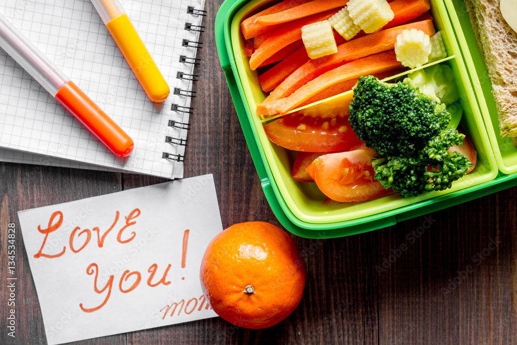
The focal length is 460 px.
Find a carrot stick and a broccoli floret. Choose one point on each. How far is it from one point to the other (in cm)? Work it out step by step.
Carrot stick: at (347, 56), depth ~ 26.2 cm
Broccoli floret: at (407, 137), depth ~ 24.1 cm
Difference in the image plane ~ 5.5 cm
Depth difference = 26.2 - 24.1 = 2.1 cm
Total distance = sqrt(difference in the image plane**2 + depth difference**2) = sqrt(5.5**2 + 2.1**2) = 5.9 cm
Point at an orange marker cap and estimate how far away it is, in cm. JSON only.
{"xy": [94, 119], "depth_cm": 29.3}
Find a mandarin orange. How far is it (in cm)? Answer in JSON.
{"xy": [253, 274], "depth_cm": 26.1}
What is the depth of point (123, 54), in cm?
29.9
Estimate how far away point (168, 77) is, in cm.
30.4
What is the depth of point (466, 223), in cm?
30.6
